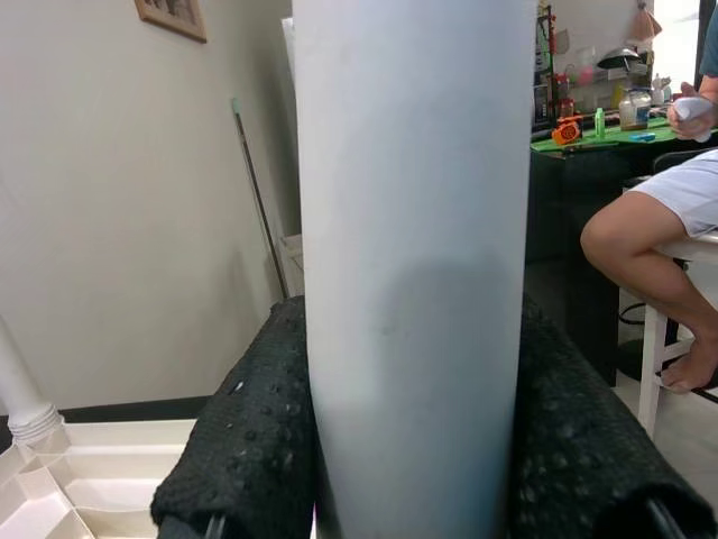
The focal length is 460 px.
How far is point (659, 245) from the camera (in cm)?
95.1
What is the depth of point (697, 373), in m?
1.068
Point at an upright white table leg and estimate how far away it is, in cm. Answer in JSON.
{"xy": [408, 225], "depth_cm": 5.5}
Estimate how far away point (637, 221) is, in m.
0.937
